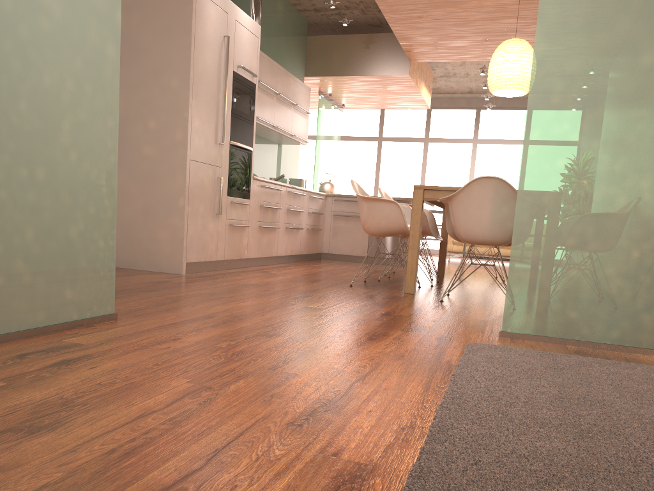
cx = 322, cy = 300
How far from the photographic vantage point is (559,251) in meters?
2.58

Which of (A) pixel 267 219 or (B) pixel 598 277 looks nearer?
(B) pixel 598 277

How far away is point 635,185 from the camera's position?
2.46 m

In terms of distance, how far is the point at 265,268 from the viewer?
5680 mm

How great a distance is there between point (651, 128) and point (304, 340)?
1.74m

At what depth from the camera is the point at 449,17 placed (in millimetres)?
6116

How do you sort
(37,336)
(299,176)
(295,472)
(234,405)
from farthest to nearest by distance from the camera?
(299,176) > (37,336) > (234,405) > (295,472)

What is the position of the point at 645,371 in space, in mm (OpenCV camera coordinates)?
(1193, 262, 2087)

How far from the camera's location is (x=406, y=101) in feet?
31.0

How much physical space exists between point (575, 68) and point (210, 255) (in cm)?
323

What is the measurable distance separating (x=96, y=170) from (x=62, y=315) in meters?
0.59

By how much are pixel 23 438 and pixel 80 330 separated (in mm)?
1094

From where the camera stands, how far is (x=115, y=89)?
2296 millimetres

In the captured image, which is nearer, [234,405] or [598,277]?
[234,405]

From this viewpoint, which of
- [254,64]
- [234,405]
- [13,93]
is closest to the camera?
[234,405]

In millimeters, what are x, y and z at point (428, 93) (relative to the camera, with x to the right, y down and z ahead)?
(1803, -3508, 9579)

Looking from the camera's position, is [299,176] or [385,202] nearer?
[385,202]

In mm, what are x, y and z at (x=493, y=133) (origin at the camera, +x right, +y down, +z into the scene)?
(3545, -3467, 11713)

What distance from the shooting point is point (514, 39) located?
194 inches

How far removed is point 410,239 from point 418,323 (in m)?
1.45

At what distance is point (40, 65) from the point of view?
193 centimetres

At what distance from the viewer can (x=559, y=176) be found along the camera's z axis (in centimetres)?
255

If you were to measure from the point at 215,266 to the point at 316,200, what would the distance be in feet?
8.73
